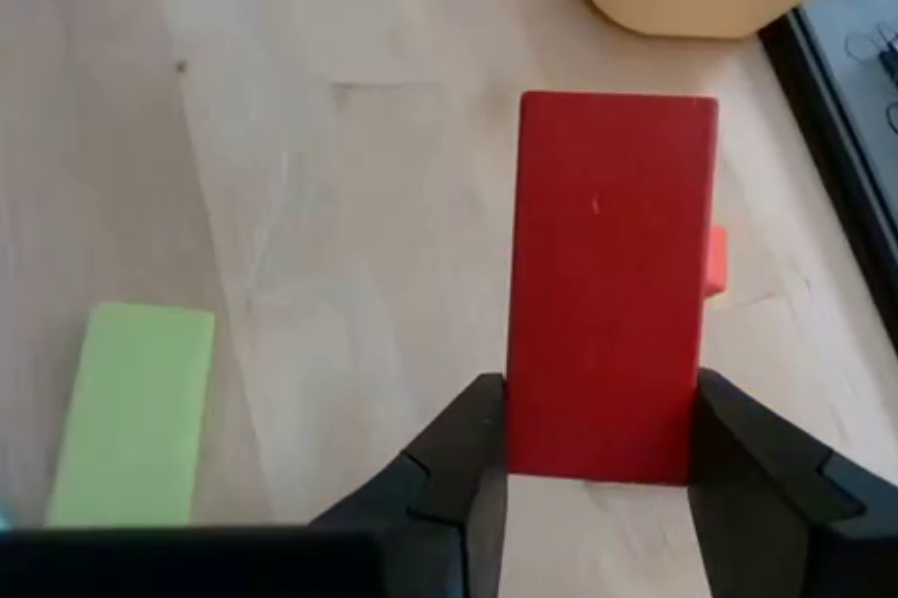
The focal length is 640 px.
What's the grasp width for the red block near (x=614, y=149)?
about 2.9 centimeters
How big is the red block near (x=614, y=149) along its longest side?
about 6.0 centimeters
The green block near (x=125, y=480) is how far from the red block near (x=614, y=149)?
about 13.7 centimeters
